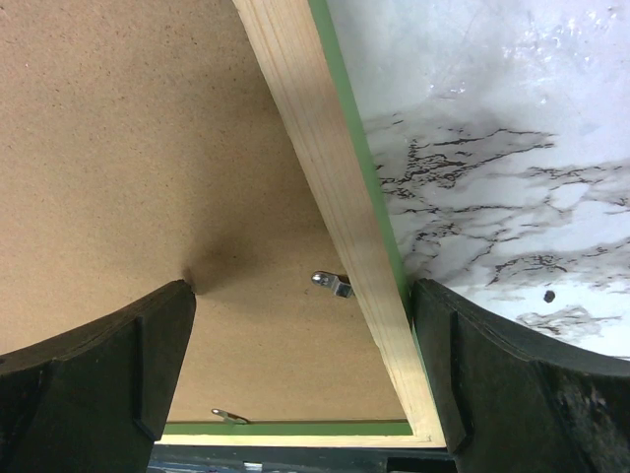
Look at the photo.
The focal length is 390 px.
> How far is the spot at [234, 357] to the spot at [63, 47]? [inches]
5.7 in
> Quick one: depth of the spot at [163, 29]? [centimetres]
10.0 cm
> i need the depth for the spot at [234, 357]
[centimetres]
19.4 cm
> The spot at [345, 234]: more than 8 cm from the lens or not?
Yes
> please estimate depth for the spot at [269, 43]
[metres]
0.091 m
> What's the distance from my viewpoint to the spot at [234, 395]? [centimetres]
22.1 cm
